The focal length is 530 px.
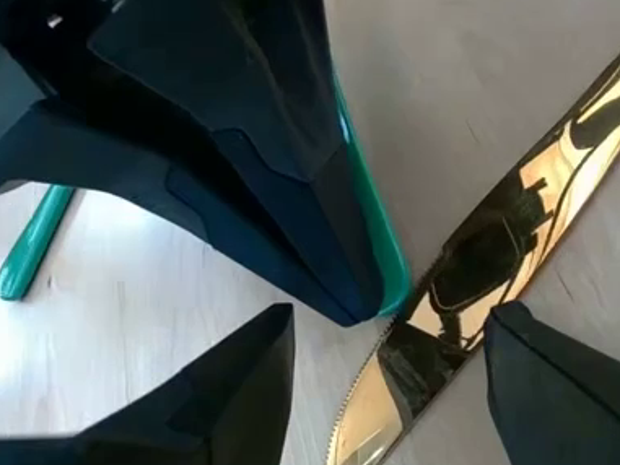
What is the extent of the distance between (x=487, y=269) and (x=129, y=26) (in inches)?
3.38

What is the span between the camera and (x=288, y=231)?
0.112m

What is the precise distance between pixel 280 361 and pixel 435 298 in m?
0.048

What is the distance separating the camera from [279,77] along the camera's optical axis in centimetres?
10.7

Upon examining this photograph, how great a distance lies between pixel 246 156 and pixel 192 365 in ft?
0.152

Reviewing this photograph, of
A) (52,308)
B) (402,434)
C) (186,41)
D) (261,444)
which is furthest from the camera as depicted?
(52,308)

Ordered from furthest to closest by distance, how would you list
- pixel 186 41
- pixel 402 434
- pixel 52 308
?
pixel 52 308 → pixel 402 434 → pixel 186 41

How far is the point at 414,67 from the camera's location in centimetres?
14.1

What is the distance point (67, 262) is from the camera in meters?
0.211

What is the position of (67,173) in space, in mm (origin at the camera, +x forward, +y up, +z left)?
(111, 12, 49)

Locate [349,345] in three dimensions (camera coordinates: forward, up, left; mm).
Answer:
(131, -28, -10)

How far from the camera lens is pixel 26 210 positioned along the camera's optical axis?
0.798 ft

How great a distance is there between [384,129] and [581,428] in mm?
94

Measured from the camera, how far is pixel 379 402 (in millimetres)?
122

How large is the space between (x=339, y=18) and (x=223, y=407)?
0.134 metres

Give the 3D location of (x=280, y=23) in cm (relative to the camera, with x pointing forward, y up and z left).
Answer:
(10.6, 4.2, 0.6)

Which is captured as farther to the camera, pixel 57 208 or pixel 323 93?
pixel 57 208

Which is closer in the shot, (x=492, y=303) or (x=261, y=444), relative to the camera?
(x=261, y=444)

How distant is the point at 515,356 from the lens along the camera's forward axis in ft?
0.284

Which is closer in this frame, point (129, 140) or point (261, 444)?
point (261, 444)

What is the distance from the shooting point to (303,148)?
0.109 meters

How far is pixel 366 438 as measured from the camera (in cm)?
12.2

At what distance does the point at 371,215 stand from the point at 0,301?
189 mm
